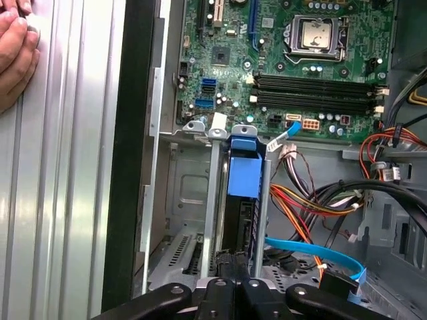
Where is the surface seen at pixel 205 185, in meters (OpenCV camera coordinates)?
(-0.010, 0.029, 0.339)

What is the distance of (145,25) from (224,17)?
187 millimetres

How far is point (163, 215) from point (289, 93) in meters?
0.208

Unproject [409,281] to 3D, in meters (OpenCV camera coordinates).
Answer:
(0.184, 0.111, 0.246)

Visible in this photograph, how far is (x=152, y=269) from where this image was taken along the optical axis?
0.226 meters

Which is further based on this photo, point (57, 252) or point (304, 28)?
point (57, 252)

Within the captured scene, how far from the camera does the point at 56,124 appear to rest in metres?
0.347

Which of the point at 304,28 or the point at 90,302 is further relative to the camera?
the point at 90,302

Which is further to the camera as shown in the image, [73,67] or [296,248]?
[73,67]

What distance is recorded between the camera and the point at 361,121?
0.312m

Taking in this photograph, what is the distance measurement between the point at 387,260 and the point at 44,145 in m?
0.436

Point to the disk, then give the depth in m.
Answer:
(237, 216), 0.185 m

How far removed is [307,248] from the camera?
21.8 cm

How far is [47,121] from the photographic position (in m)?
0.348

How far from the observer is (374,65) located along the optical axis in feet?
0.991

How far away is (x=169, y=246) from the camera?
278mm

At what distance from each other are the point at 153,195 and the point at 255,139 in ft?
0.253

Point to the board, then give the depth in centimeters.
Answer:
[227, 74], 31.8 centimeters

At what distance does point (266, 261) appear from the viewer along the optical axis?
27.4cm
